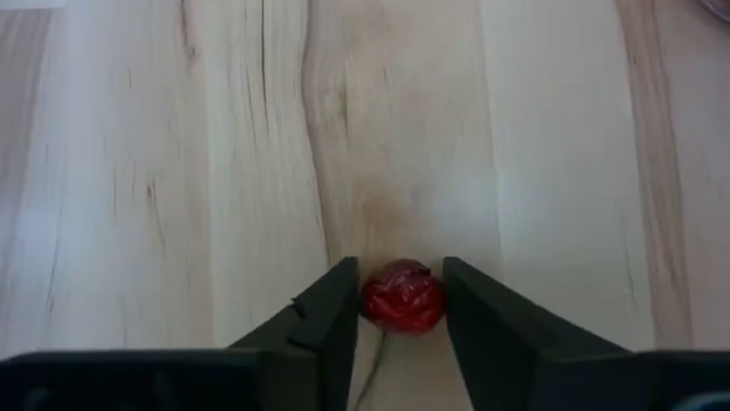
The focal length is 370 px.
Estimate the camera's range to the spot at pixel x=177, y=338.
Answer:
0.105 m.
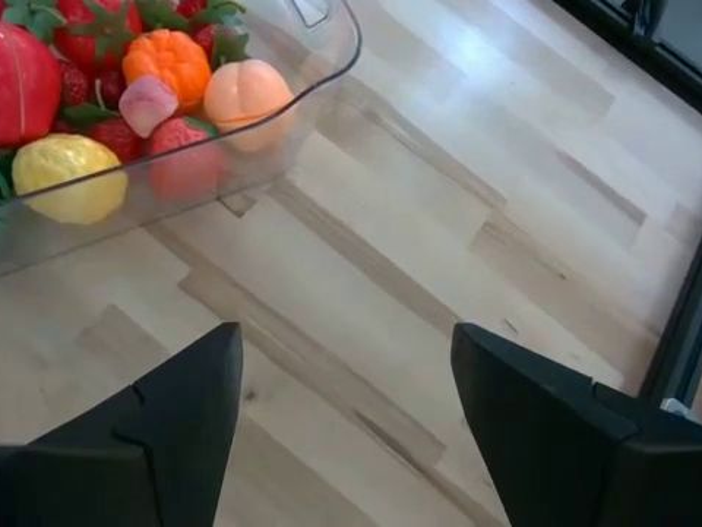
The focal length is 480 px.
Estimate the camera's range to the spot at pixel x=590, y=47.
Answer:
0.441 m.
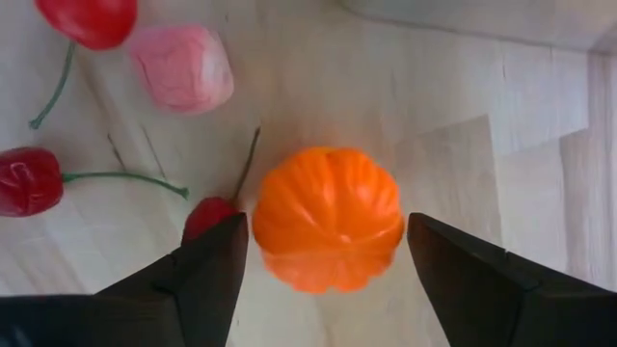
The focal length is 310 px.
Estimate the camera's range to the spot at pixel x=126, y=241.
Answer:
0.122 m.
